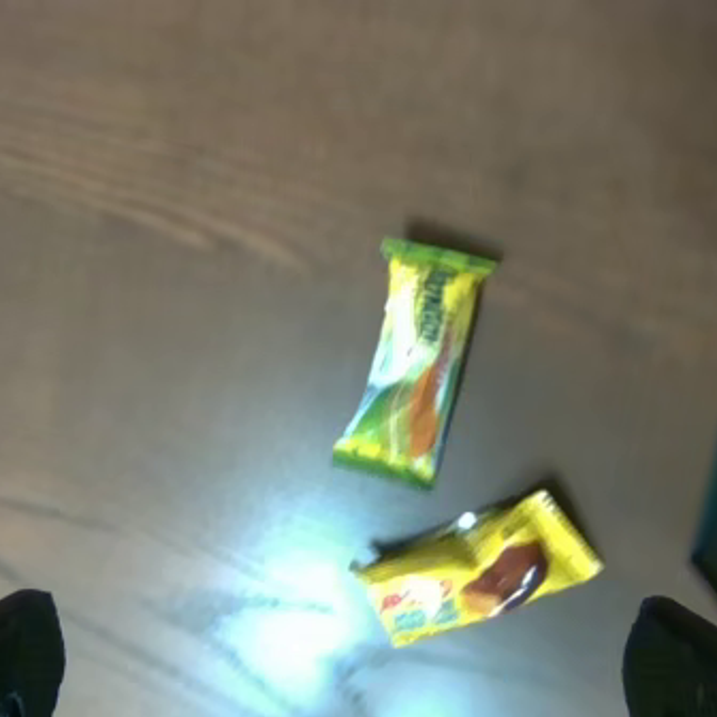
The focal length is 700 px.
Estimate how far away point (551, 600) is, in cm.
36.0
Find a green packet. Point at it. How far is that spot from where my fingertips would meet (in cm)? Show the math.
Where the fingertips would meet: at (331, 630), depth ~ 9.5 cm
Green packet: at (391, 438), depth ~ 35.5 cm
Ahead = object depth - fingertip depth = 35.5 - 9.5 = 26.0 cm
Right of the fingertips ~ 2.8 cm
Down from the fingertips ~ -0.6 cm
Total distance = sqrt(ahead**2 + right**2 + down**2) = sqrt(26.0**2 + 2.8**2 + (-0.6)**2) = 26.2 cm
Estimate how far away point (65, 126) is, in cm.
42.6
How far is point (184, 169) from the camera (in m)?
0.41
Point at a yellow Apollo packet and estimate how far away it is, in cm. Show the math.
Position in the image: (511, 553)
Edge pixels: (376, 605), (573, 529)
Apparent span = sqrt((573 - 376)**2 + (605 - 529)**2) = 211 px
Physical span ~ 10.7 cm
Distance = focal length * physical span / apparent span = 700 * 10.7 / 211 = 35.5 cm
